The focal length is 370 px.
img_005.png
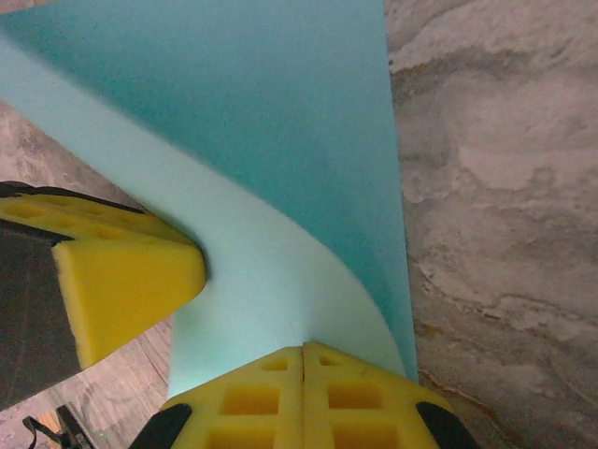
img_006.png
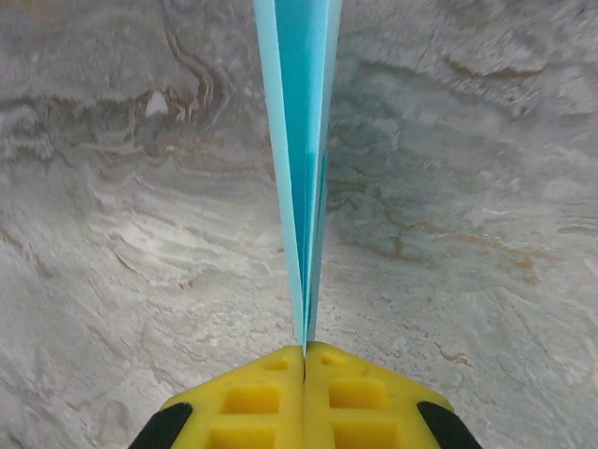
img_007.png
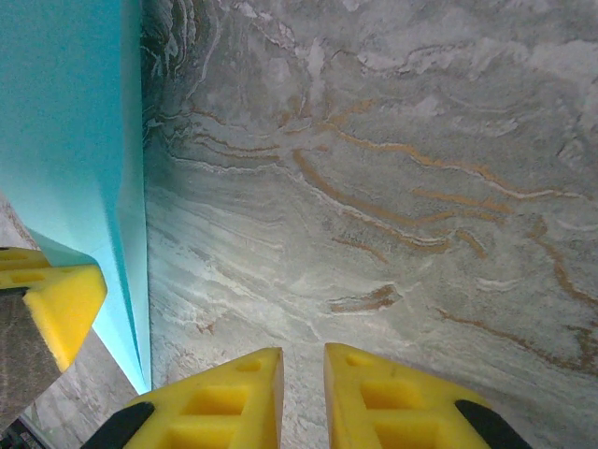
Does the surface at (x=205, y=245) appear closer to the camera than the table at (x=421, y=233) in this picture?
no
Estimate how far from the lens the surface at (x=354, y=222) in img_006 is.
~18.1 cm
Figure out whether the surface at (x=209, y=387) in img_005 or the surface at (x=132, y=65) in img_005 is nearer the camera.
the surface at (x=209, y=387) in img_005
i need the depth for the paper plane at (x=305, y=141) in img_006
~8.5 cm
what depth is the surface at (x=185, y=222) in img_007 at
~15.4 cm
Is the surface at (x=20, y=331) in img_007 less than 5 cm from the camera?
no
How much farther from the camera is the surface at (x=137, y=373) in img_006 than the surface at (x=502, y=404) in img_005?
17.7 cm
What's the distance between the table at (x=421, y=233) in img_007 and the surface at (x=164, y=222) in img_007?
~11.5 cm
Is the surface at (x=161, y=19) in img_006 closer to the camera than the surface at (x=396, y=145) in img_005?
no
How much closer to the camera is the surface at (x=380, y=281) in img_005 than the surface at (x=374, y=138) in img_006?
10.8 cm
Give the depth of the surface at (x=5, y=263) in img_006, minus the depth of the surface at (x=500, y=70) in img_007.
24.8 cm
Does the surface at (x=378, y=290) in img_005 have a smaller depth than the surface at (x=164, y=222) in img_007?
yes
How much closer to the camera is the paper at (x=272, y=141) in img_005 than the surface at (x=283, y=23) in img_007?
2.5 cm
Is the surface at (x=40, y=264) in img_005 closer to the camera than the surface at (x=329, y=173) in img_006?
yes
